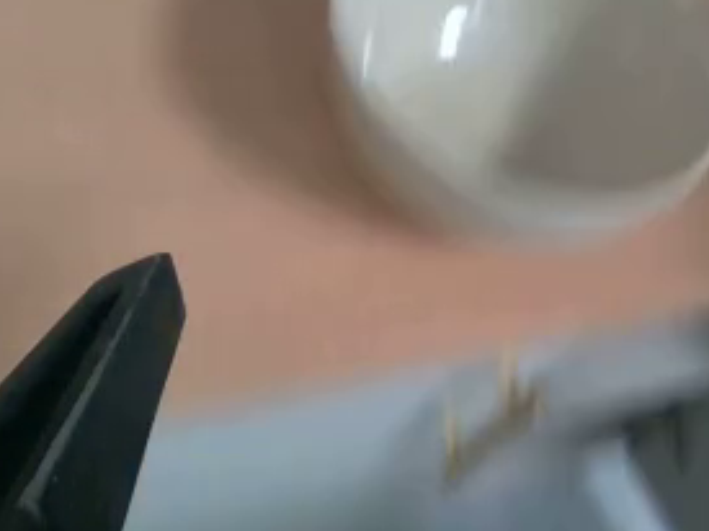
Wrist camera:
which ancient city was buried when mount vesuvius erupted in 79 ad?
pompeii was buried by that eruption, along with nearby towns like herculaneum.
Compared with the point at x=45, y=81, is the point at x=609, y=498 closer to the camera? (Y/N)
N
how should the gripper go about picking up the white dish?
grip it gently by the rim and keep it steady, since it looks smooth and could slip.
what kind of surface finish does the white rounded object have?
smooth and glossy
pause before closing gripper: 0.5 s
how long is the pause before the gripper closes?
0.5 seconds
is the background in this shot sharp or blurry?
it's quite blurry, especially around the gold-coloured thing near the bottom.
